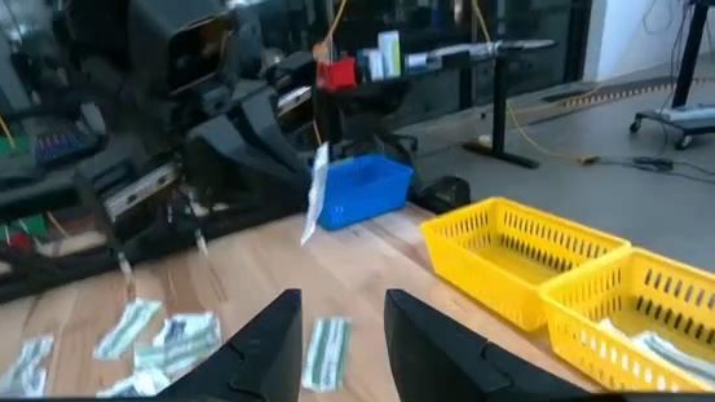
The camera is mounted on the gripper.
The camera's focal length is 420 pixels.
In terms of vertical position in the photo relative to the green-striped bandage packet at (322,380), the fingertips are further up.
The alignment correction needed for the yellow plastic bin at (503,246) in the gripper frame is 0.208 m right and 0.124 m down.
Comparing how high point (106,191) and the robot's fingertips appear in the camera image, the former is higher.
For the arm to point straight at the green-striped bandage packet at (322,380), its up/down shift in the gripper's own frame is 0.180 m down.
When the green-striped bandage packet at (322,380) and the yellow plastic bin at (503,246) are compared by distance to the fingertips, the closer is the green-striped bandage packet.
